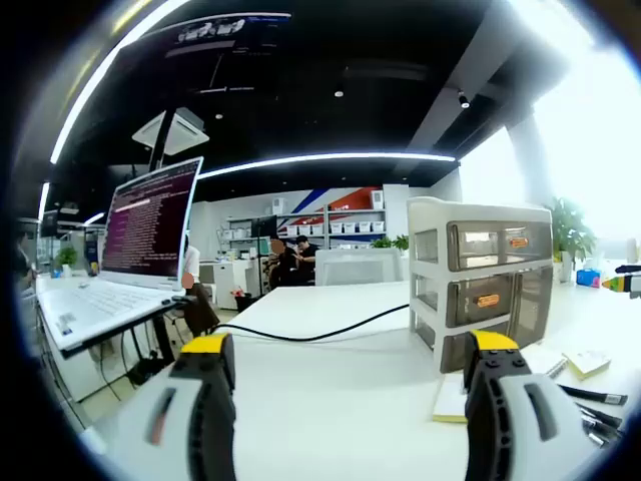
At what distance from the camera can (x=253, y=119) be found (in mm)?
2538

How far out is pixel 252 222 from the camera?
3.599 metres

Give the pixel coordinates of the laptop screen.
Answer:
(150, 221)

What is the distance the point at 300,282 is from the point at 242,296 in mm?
1090

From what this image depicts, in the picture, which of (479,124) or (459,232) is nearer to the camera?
(459,232)

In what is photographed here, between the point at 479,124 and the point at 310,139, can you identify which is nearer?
the point at 479,124

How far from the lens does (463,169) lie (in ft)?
11.831

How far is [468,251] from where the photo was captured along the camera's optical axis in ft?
0.732

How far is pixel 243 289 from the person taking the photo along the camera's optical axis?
3.050 m

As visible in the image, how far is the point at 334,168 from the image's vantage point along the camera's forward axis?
4.610m

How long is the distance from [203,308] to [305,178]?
4225 mm

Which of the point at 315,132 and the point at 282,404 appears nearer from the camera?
the point at 282,404

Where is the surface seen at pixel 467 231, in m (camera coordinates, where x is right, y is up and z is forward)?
(0.151, 0.018, 0.222)

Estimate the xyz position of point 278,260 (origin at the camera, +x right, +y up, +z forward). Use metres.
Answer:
(-1.138, -0.241, 3.720)

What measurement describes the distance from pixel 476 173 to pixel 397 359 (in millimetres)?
4027

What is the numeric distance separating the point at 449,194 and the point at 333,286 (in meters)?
4.413

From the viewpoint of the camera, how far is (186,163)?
0.311 m

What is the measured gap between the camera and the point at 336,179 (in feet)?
16.990
